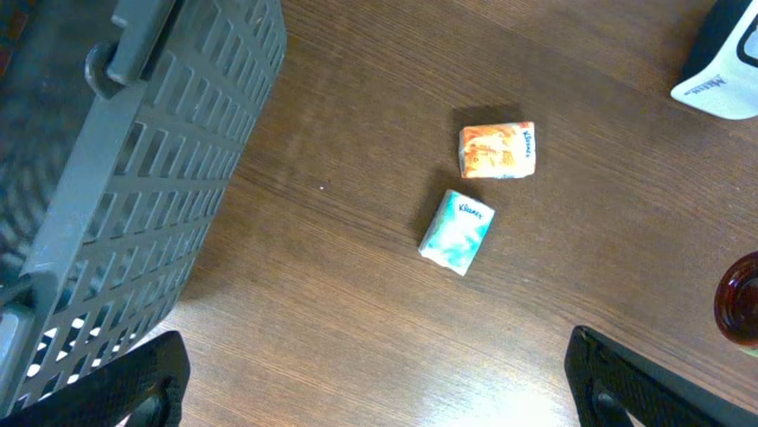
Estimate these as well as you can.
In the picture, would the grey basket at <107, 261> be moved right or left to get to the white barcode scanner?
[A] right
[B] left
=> A
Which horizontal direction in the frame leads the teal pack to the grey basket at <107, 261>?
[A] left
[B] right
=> A
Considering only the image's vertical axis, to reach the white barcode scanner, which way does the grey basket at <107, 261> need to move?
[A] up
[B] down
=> A
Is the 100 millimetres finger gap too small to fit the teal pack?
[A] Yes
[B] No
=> B
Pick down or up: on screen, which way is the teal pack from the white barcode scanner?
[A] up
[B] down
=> B
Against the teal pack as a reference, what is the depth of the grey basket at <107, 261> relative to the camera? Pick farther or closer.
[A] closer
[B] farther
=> A
